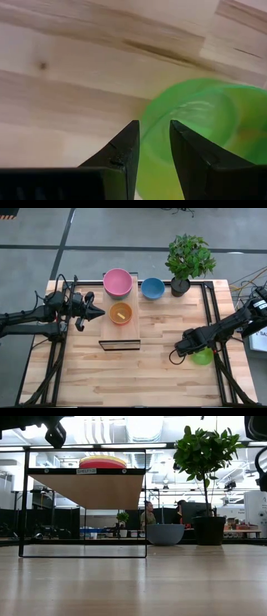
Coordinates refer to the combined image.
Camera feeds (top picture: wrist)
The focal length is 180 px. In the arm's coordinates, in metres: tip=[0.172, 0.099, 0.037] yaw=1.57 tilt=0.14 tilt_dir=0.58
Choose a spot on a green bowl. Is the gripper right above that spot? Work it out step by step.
Green bowl: pixel (226, 128)
Going straight down, the gripper lands at: (148, 94)
Error right in the image ≈ 0.067 m
Error up in the image ≈ -0.027 m
Image right, in the arm's axes = (cos(yaw), sin(yaw)) = (cos(1.57), sin(1.57)) = (0.001, 1.000)
Image up, in the arm's axes = (-sin(yaw), cos(yaw)) = (-1.000, 0.001)
Move = error right · image right + error up · image up = 0.067 · (0.001, 1.000) + (-0.027) · (-1.000, 0.001) = (0.027, 0.067) m
New position = tip + move = (0.172, 0.099) + (0.027, 0.067) = (0.199, 0.166) m
Distance to move = √(0.027² + 0.067²) = 0.072 m
Lined up (within 0.02 m)? 0.072 ≥ 0.02, so no
